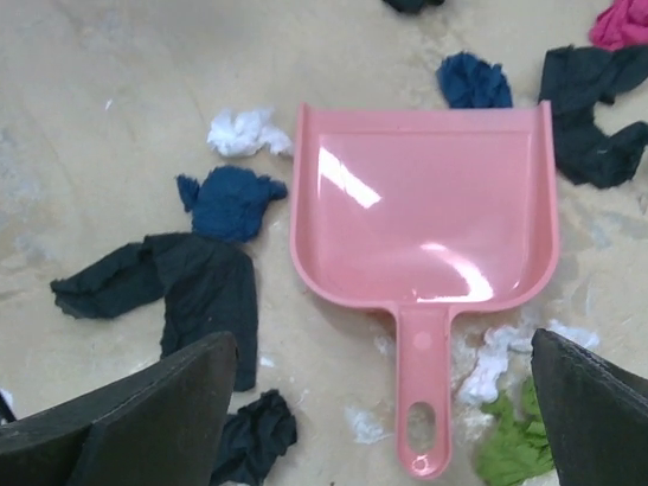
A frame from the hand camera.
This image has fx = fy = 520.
Question: Looking at this frame, how far are the fingertips from the pink dustpan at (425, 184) in mm? Digits only.
Answer: 179

Question: How far away is the pink scrap from the hand's fingertips in mm? Digits only.
Answer: 299

